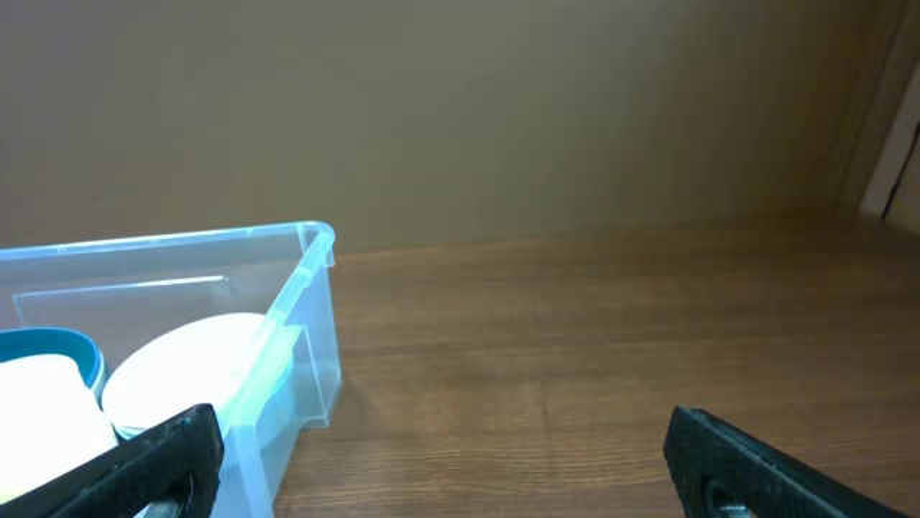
If the gripper were to line up with the container at (120, 289), would it shift left or right?
=> Left.
Estimate how far from the lens the container at (120, 289) is.
=> 0.390m.
Tell me the gap between the fingertips and the blue bowl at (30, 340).
=> 0.441m.
